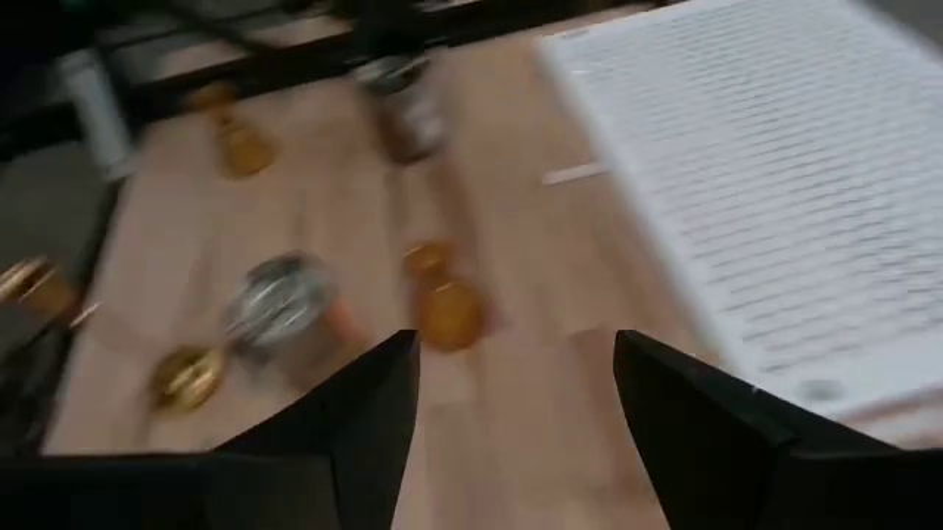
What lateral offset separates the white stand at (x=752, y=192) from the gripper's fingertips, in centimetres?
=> 14.0 centimetres to the right, approximately.
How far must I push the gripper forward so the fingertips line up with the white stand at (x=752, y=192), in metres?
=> The white stand at (x=752, y=192): 0.168 metres.
